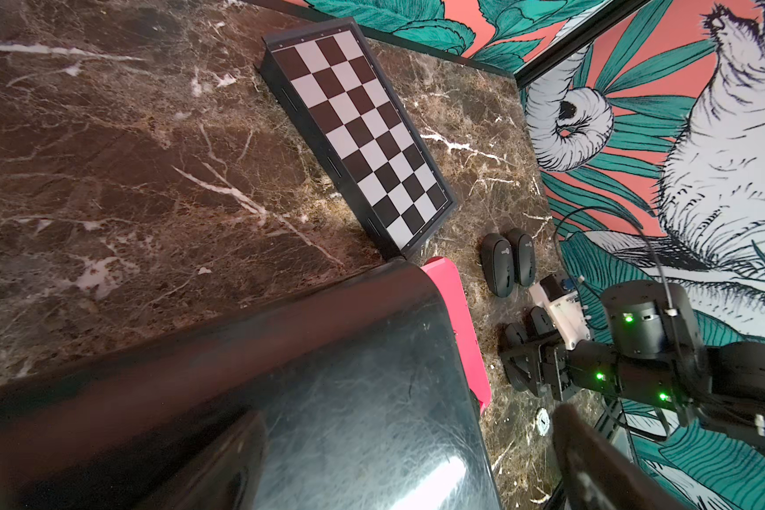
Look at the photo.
Relative to the gripper, how far over to the left or right is the black mouse located at (495, 251)? In centimetres, please. Just the number. Count right as positive.
13.5
Relative to the gripper, how far over to the left or right is the chessboard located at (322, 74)? In centimetres, please. Just the number. Use signs: + is right.
-8.9
In gripper-forward terms, how far away is the chessboard from the tips? In centimetres, please. Just the number.
29.7
So how far away from us is the black mouse located at (495, 251) in this picture? In centimetres, please. Just the number.
45.3
